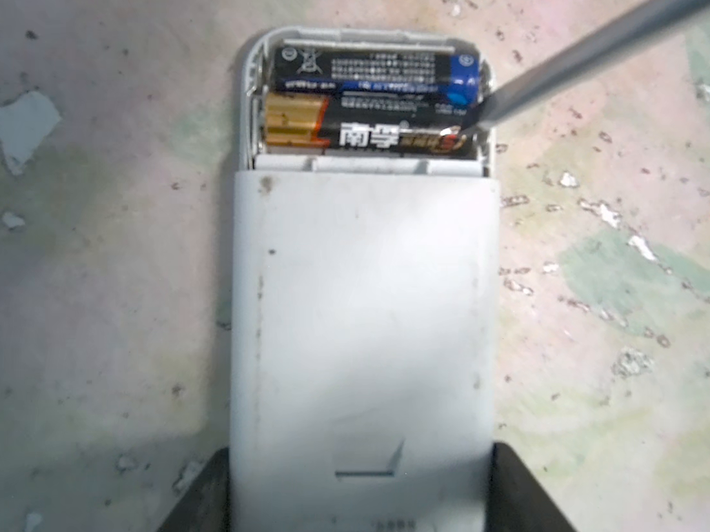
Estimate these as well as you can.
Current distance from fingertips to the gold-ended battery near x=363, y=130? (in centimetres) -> About 7 centimetres straight-line.
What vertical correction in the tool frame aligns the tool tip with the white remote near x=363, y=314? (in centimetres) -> Move 3 centimetres up.
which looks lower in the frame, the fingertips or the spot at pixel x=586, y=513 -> The spot at pixel x=586, y=513 is lower in the frame.
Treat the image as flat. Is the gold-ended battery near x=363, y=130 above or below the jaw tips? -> The gold-ended battery near x=363, y=130 appears above the jaw tips in the image.
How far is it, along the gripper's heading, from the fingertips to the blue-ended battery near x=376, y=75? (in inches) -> Roughly 1 inch.
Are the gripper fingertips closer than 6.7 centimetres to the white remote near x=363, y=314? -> Yep.
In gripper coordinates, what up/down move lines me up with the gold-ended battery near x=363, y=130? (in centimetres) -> It's 6 centimetres up.
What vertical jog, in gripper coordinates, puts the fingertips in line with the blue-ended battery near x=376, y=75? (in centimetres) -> Move 7 centimetres up.
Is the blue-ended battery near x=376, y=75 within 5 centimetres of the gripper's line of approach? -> Nope.
